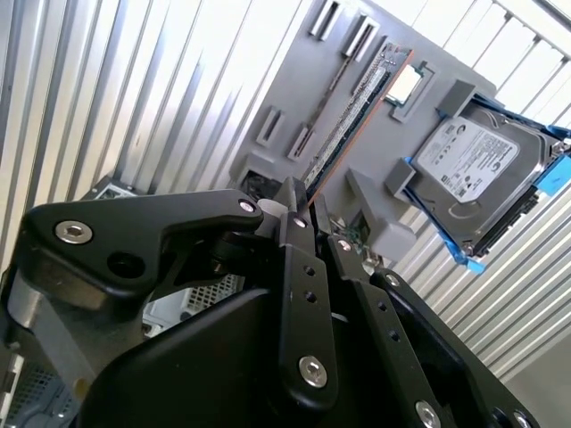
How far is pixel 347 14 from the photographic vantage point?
0.320 metres

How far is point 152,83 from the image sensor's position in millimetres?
348

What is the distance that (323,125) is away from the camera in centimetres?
36.8

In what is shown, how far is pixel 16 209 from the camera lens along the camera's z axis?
40.9 cm

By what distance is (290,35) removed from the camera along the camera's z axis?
0.330 m

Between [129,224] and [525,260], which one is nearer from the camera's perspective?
[129,224]

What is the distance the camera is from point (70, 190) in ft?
1.311

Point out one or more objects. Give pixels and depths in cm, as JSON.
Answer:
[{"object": "ram", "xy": [357, 111], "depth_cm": 13.8}]

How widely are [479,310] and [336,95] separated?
0.385 metres

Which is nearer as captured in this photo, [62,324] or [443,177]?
[62,324]

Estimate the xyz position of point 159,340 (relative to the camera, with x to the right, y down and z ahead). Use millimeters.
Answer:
(-23, 23, 63)

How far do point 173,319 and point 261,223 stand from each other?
210 mm

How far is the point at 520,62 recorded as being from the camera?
35.2 cm

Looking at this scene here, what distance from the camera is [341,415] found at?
65 mm

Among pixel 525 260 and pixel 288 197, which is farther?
pixel 525 260

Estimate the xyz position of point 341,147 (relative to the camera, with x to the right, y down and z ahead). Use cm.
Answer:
(2.3, -2.6, 14.0)

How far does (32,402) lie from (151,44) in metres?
0.438

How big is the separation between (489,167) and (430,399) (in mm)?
265
